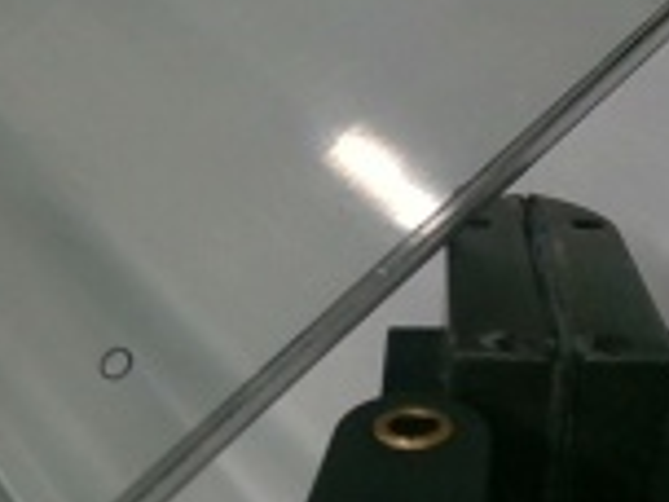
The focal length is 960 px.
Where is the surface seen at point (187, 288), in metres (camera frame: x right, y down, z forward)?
(-0.019, 0.005, 0.130)

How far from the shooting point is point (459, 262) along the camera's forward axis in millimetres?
87

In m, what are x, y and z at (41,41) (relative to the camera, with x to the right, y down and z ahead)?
(-0.052, -0.038, 0.176)

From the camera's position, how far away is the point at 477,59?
14.8 centimetres

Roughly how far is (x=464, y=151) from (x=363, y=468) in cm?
7.3

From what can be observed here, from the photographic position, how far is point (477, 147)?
132 millimetres

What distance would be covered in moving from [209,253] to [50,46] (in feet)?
0.209

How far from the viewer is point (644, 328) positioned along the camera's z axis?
7.4 cm

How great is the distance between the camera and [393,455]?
6.5cm

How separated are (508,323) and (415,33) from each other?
8.8 cm

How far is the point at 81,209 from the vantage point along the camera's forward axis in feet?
0.483

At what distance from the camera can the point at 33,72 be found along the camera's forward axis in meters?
0.172

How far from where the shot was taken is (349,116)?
5.70 inches

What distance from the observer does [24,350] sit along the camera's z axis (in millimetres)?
132

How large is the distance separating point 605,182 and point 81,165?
0.081m

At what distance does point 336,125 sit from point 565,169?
35mm

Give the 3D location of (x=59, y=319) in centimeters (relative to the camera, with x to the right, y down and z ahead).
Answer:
(-3.7, 0.9, 13.4)

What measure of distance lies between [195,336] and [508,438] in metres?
0.058
